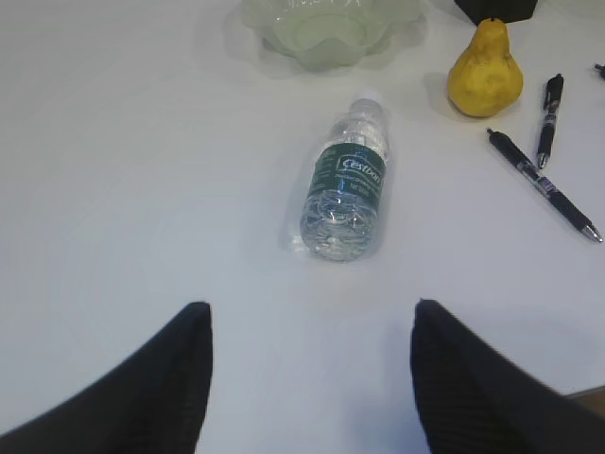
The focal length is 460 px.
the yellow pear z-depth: 44.1 cm
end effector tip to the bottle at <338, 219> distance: 23.3 cm
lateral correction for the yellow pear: right
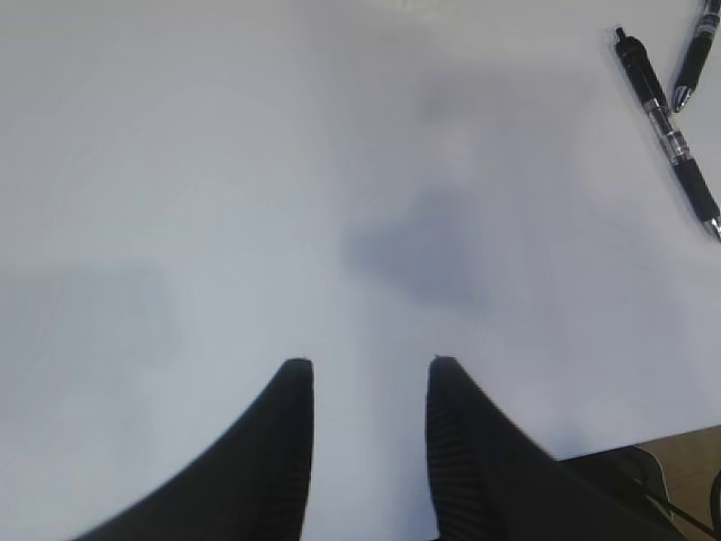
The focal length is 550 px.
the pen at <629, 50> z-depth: 35.0 cm
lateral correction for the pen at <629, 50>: right
